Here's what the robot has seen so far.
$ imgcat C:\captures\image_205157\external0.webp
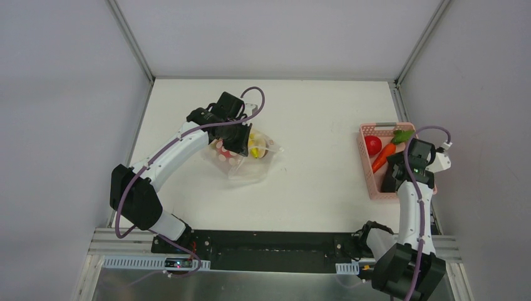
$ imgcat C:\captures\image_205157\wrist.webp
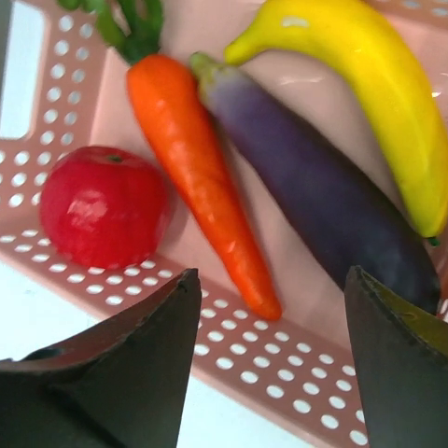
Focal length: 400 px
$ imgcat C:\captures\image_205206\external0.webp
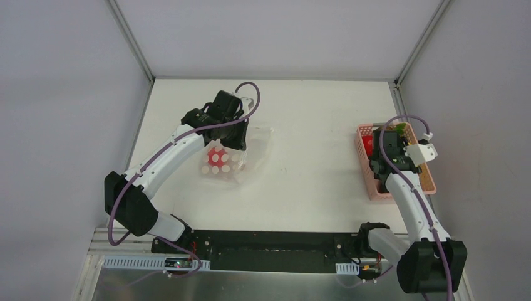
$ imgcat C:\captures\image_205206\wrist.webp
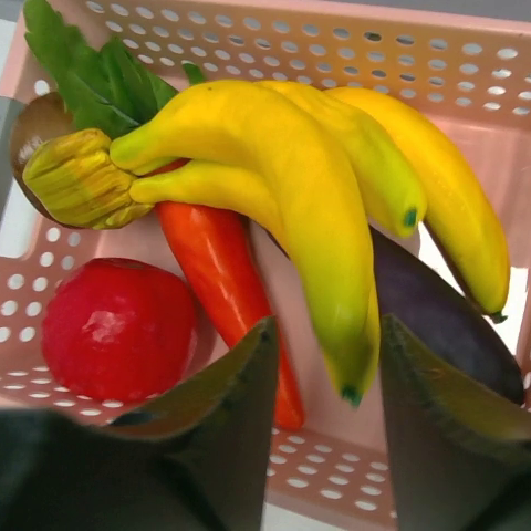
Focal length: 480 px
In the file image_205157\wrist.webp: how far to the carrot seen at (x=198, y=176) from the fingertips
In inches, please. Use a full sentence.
The carrot seen at (x=198, y=176) is located 3.8 inches from the end effector's fingertips.

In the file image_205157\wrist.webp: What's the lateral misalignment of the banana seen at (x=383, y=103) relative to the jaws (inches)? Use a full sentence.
Relative to the jaws, the side-to-side position of the banana seen at (x=383, y=103) is 2.2 inches right.

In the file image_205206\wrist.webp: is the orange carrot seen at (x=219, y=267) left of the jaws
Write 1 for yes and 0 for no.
1

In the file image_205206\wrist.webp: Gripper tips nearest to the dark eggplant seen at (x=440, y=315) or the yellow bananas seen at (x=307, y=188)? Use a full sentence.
Of the dark eggplant seen at (x=440, y=315) and the yellow bananas seen at (x=307, y=188), the one the claw is nearest to is the yellow bananas.

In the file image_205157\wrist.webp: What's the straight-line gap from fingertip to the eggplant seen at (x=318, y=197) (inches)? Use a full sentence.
The gap from the gripper tips to the eggplant seen at (x=318, y=197) is around 2.7 inches.

